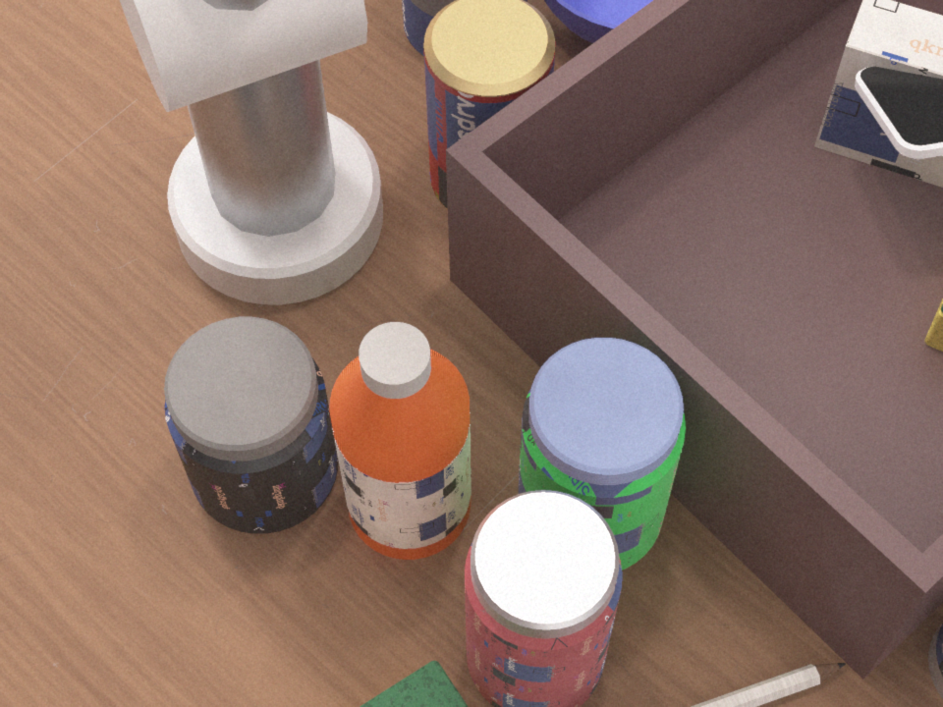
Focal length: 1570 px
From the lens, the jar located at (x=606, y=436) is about 68.0 cm away.
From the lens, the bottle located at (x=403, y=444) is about 68.0 cm away.
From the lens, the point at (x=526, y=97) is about 77.0 cm away.
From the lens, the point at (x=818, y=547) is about 70.1 cm away.
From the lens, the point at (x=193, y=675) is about 75.5 cm away.
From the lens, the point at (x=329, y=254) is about 82.9 cm away.
